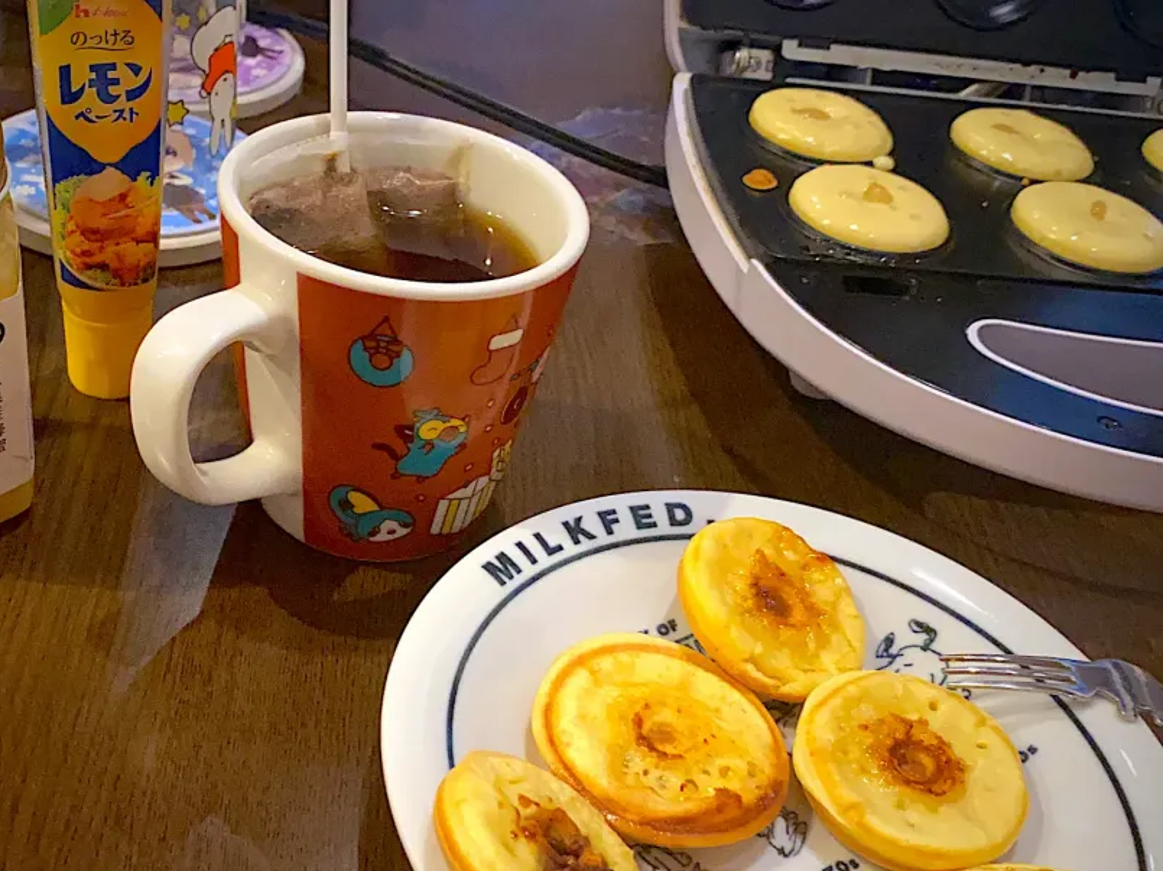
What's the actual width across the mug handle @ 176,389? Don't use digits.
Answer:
four centimetres
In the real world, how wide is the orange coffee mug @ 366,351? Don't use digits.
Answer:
nine centimetres
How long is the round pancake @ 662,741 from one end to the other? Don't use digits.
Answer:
six centimetres
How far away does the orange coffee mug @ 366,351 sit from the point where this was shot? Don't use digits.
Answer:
forty centimetres
